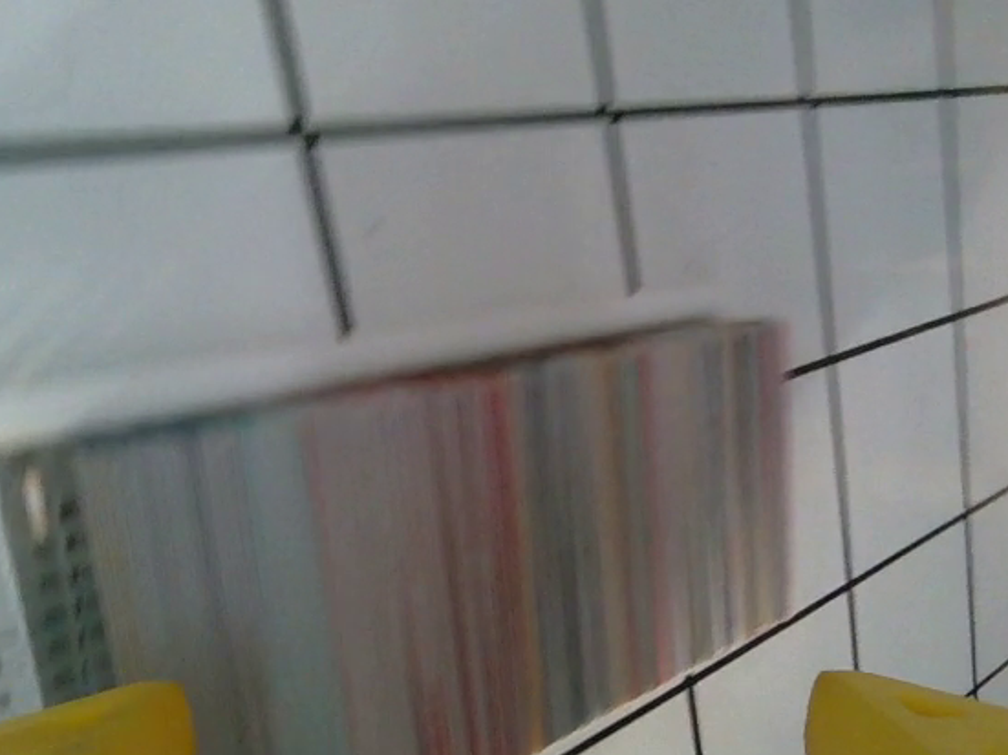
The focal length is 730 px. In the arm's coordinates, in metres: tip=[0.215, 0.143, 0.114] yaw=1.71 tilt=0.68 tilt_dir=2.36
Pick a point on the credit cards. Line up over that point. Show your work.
Credit cards: at (425, 551)
Going straight down, the gripper lands at: (353, 620)
Error right in the image: about 0.015 m
Error up in the image: about 0.011 m
Image right, in the arm's axes = (cos(yaw), sin(yaw)) = (cos(1.71), sin(1.71)) = (-0.139, 0.990)
Image up, in the arm's axes = (-sin(yaw), cos(yaw)) = (-0.990, -0.139)
Move = error right * image right + error up * image up = 0.015 * (-0.139, 0.990) + 0.011 * (-0.990, -0.139) = (-0.013, 0.013) m
New position = tip + move = (0.215, 0.143) + (-0.013, 0.013) = (0.202, 0.156) m
Distance to move = sqrt((-0.013)^2 + 0.013^2) = 0.018 m
Lined up before the move (within 0.02 m)? 0.018 < 0.02, so yes
